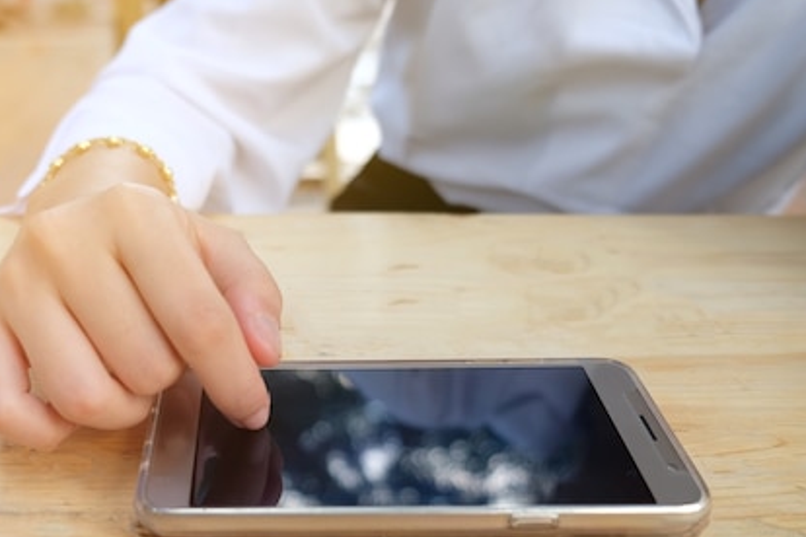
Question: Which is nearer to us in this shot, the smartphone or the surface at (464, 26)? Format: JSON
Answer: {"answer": "smartphone"}

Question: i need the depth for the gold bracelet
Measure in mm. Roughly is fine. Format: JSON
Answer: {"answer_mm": 534}

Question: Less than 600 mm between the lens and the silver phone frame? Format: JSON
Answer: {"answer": true}

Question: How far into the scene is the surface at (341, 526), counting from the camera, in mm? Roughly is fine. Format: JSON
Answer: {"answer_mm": 349}

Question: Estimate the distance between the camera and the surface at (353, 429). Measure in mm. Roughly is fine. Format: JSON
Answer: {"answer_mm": 387}

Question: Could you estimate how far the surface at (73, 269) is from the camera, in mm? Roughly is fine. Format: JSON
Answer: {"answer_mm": 390}

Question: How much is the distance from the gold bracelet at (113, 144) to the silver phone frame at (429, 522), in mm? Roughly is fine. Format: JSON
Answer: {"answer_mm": 251}

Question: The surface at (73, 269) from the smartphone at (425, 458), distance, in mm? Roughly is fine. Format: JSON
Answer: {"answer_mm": 120}

